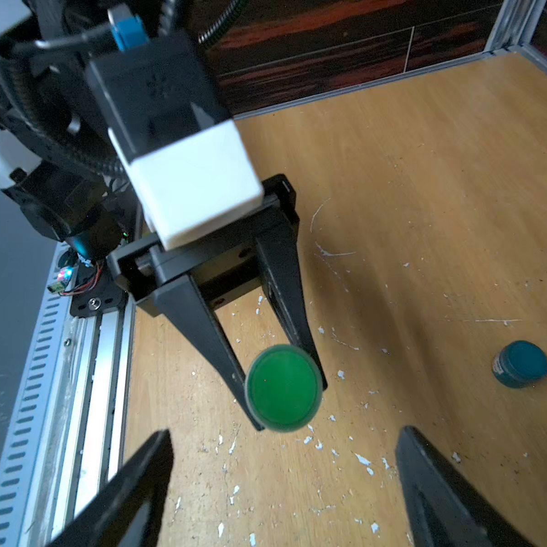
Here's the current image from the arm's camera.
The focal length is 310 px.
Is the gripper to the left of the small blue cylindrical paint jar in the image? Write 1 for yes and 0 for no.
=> 1
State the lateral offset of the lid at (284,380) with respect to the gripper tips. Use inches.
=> Right: 0.1 inches.
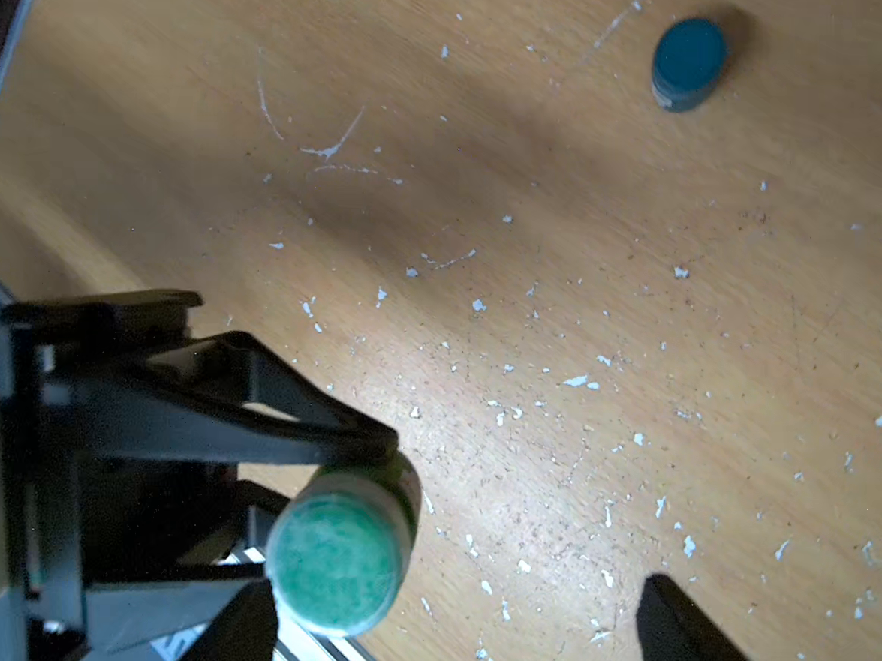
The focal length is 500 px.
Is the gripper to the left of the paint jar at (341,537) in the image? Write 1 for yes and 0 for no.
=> 0
